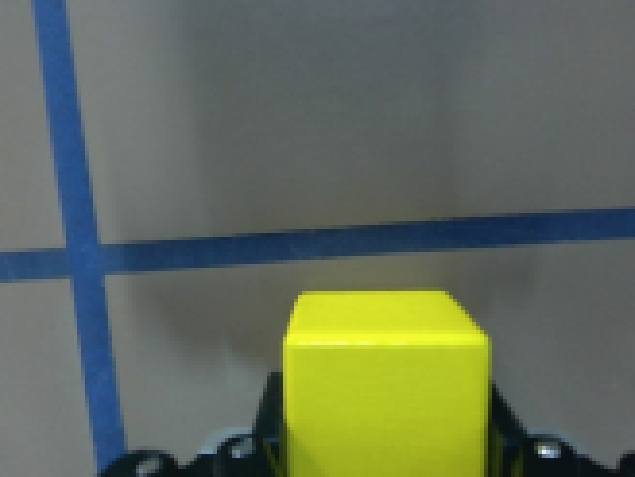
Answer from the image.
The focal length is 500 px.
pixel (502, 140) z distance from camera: 16.5 cm.
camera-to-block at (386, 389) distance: 12.5 cm.
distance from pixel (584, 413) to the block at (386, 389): 10.0 cm.
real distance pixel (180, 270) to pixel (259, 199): 3.7 cm.
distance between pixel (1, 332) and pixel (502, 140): 18.5 cm.
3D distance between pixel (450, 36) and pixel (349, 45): 3.3 cm.
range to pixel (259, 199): 17.0 cm.
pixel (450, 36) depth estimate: 16.0 cm.
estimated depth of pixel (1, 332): 17.9 cm.
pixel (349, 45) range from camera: 16.1 cm.
